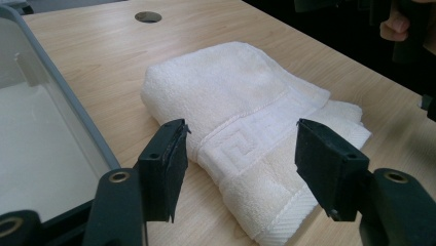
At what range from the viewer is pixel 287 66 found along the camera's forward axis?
37.0 centimetres

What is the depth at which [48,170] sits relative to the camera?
0.196 meters

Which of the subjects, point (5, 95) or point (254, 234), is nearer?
point (254, 234)

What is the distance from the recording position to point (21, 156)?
0.201 m

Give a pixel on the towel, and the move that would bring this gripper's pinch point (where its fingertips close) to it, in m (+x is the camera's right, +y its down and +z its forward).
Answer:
(236, 102), offset (0.008, -0.021, 0.104)

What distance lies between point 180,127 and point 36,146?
0.642 feet

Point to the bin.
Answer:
(66, 102)

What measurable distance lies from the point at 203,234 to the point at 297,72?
285 millimetres

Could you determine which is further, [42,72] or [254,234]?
[42,72]

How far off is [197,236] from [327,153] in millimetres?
141

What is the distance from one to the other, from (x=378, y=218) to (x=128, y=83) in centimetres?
29.2

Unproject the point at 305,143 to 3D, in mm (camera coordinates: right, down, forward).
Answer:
(36, 8, 91)

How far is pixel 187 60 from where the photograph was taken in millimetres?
242

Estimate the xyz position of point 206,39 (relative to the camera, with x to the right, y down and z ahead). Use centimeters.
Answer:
(-2.1, -14.8, 39.2)

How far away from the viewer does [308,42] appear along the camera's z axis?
1.438 feet

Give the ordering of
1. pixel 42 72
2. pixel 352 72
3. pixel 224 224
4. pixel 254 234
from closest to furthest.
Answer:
pixel 254 234, pixel 224 224, pixel 42 72, pixel 352 72

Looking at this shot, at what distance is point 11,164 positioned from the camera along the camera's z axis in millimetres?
195

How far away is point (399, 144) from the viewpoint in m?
0.279

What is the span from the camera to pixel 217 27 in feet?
1.404
